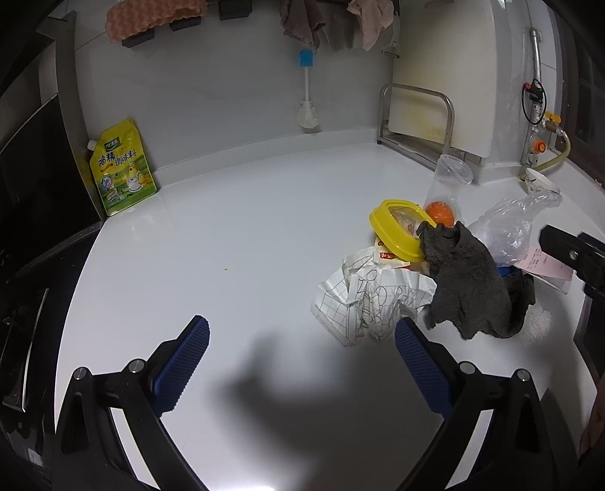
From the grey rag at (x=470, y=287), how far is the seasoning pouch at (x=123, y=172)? 0.564 metres
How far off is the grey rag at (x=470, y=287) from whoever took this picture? 0.156 metres
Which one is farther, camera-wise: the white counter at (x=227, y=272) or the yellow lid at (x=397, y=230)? the white counter
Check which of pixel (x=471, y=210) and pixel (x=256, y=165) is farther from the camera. pixel (x=256, y=165)
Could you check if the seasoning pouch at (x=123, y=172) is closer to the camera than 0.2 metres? no
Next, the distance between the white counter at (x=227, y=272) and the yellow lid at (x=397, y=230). 0.169 metres
